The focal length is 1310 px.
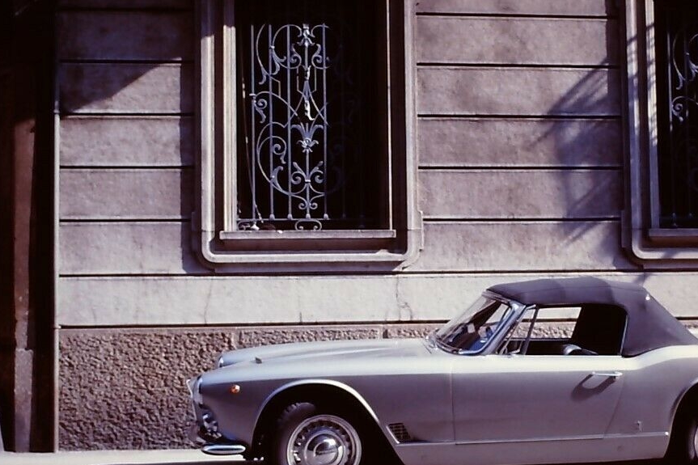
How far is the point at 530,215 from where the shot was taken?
40.0 ft

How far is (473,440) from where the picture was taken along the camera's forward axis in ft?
27.8

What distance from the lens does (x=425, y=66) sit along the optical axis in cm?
1232

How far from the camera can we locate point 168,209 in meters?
12.0

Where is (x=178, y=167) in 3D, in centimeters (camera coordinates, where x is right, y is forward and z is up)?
(-154, 1207, 58)

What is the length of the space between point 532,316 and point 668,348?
95cm

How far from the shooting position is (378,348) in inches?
356

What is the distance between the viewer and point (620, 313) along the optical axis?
8.84m

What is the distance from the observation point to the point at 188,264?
11961 mm

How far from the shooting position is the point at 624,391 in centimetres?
852

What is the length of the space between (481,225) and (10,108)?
4379 mm

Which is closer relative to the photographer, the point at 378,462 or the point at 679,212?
the point at 378,462

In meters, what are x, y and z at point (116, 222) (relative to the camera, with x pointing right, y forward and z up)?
(-2.08, 11.97, 0.08)

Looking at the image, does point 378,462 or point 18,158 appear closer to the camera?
point 378,462

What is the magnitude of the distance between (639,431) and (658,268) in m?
3.91

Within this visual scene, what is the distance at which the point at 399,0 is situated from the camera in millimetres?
12314

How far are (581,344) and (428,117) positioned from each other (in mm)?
3879

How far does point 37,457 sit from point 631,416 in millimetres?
5315

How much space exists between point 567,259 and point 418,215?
1.47 metres

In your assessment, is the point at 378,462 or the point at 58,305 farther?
the point at 58,305

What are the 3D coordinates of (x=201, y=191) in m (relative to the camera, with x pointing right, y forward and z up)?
(-1.32, 11.98, 0.37)
